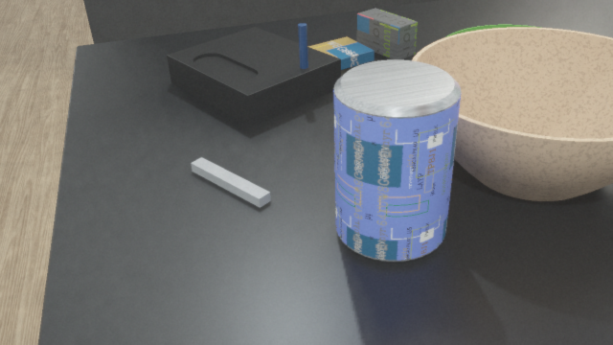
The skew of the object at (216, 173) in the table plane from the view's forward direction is 46 deg.
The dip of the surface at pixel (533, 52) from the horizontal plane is 69 deg.
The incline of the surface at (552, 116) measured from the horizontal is 48 deg.
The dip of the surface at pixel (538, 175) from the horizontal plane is 59 deg.
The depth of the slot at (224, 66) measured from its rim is 0.3 centimetres.
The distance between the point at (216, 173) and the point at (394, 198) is 16.6 centimetres.
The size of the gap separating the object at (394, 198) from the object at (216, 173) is 5.5 centimetres.
